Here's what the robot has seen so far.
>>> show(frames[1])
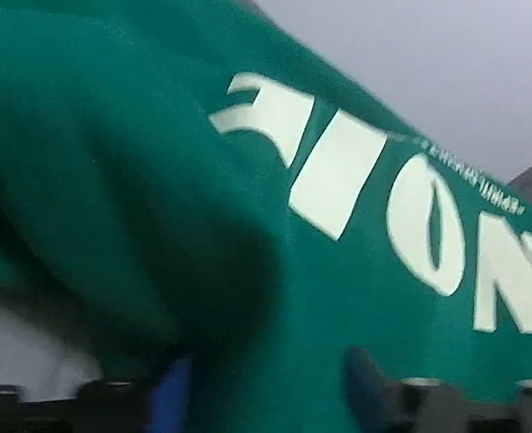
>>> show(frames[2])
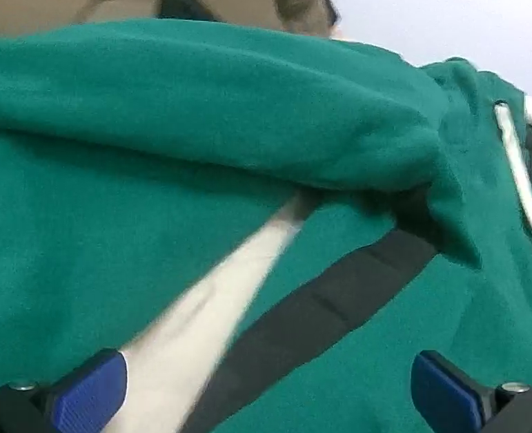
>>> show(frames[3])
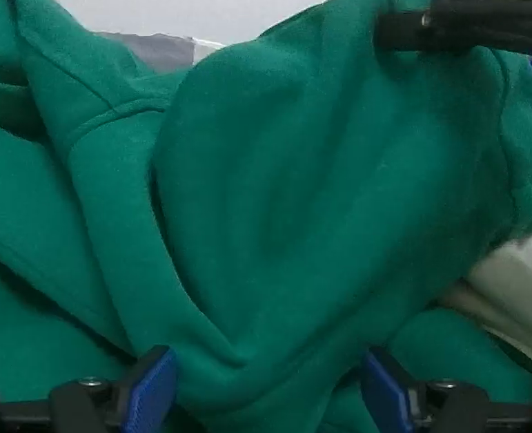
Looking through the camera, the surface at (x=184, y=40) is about two feet away.
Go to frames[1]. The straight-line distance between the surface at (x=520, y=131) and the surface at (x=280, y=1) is three feet.
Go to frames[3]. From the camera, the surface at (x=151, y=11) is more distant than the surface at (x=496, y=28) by four feet.
